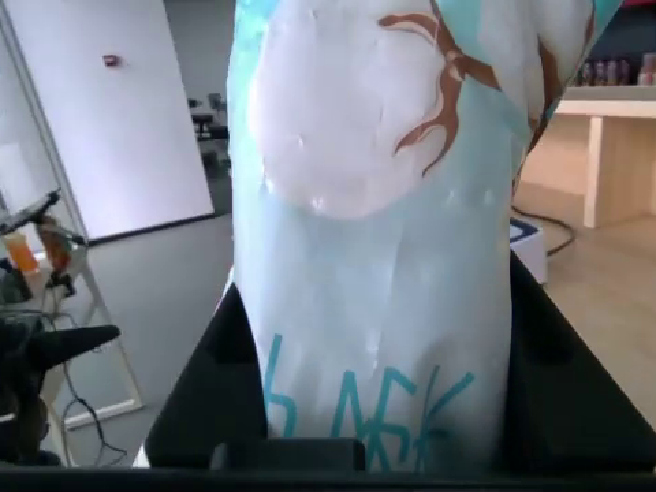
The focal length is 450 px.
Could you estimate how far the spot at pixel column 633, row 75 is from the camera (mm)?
I'd say 1998 millimetres.
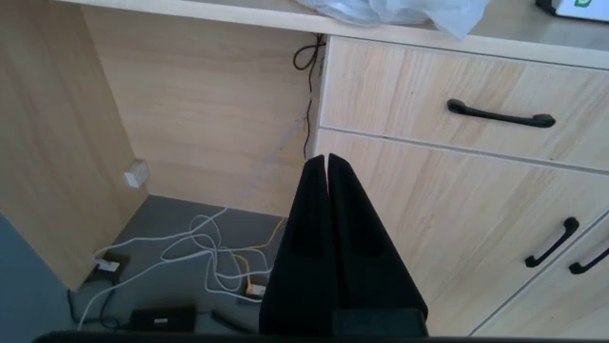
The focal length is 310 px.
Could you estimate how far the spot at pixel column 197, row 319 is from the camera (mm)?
I'd say 1021 millimetres.
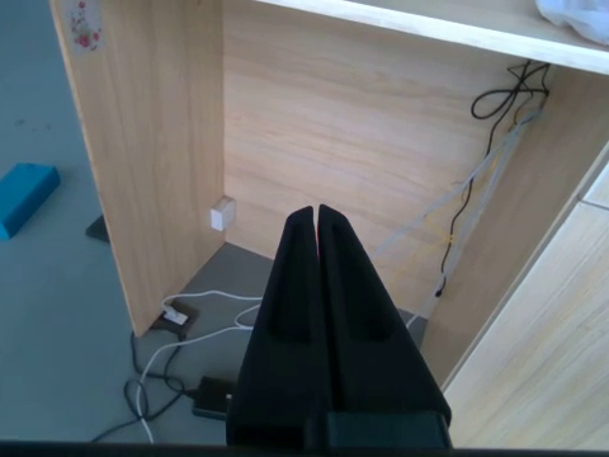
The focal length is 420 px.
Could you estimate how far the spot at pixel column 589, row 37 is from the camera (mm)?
I'd say 413 millimetres.
